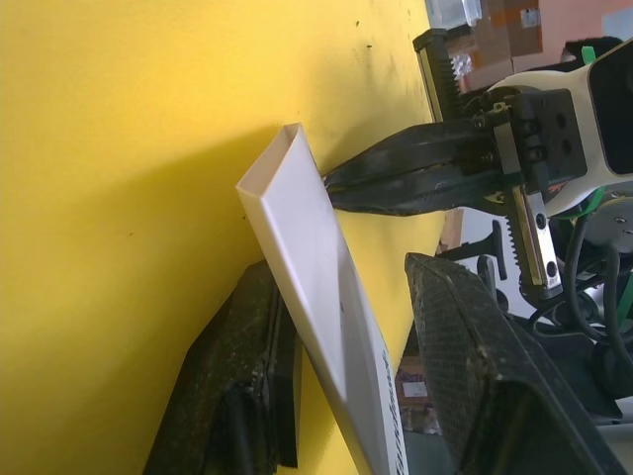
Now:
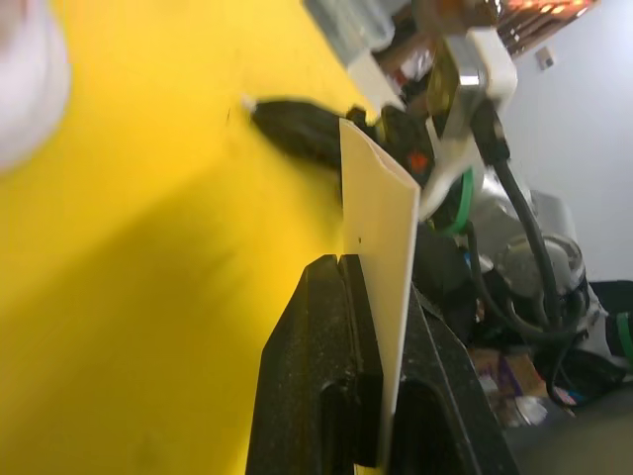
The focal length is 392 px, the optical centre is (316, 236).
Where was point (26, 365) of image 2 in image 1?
[180, 176]
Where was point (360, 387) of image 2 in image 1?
on the gripper
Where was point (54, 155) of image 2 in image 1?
out of view
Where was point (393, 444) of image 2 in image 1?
on the gripper
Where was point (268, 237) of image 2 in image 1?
hidden
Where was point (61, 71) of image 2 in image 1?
out of view
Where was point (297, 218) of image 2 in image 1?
hidden
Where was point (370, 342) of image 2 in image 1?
on the gripper
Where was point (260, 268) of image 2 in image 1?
hidden
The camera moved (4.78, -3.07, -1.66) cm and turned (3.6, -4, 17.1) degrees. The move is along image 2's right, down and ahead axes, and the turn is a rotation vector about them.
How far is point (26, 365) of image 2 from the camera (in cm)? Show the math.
Same point in image 1: (180, 176)
Lens distortion: small
Corrected for the turn = (180, 176) rotated by (-3.6, 4, -17.1) degrees = (203, 239)
Disparity in x = 203 − 26 = 177 px
Pixels from centre = 203 − 316 = -113 px
Depth = (focal length × move right − pixels from centre × move ahead) ÷ disparity = (392 × 4.78 − (-113) × (-1.66)) ÷ 177 = (1873.76 − 187.58) ÷ 177 = 1686.18 ÷ 177 = 9.5 cm
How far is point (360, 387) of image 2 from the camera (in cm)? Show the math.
Same point in image 1: it moves with the camera, so can't triangulate
Estimated depth ≈ 5.8 cm
